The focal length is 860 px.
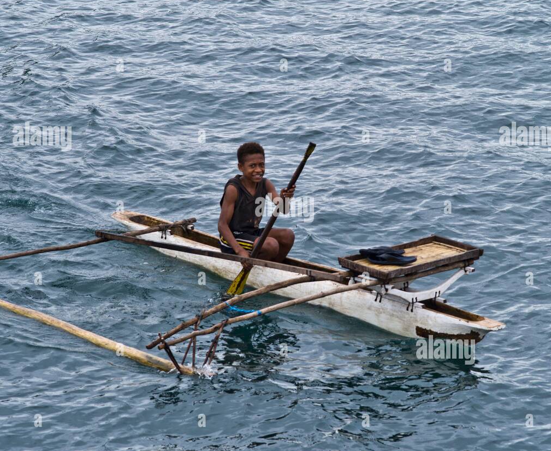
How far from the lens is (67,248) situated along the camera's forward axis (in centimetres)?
1210

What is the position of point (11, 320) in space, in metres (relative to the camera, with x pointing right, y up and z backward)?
(-3.43, -1.24, -11.27)

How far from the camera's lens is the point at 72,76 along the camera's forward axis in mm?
20631

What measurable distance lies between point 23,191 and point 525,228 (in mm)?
8659

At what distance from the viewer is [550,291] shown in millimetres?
12078

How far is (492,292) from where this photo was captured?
12094 millimetres

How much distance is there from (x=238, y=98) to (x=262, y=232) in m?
8.63

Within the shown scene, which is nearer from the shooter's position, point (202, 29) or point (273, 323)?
point (273, 323)

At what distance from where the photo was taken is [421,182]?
1568cm

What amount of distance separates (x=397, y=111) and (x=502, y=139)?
2.42 meters

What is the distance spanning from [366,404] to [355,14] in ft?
53.2

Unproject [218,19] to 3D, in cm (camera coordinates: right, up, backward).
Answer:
(-155, 561, -2362)

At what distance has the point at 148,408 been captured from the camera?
9.29m

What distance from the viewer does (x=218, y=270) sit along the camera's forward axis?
12723mm

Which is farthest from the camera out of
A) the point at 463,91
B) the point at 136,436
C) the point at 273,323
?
the point at 463,91

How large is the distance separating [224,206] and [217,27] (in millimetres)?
12648

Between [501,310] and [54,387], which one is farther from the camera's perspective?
[501,310]

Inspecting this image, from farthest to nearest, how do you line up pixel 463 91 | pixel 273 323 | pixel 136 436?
1. pixel 463 91
2. pixel 273 323
3. pixel 136 436

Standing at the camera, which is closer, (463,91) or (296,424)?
(296,424)

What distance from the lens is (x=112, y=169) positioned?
1654 centimetres

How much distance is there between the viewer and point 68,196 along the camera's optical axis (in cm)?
1533

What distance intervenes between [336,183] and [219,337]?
5.94 meters

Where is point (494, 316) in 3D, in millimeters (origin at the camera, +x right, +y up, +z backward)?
(2902, -1201, -11405)
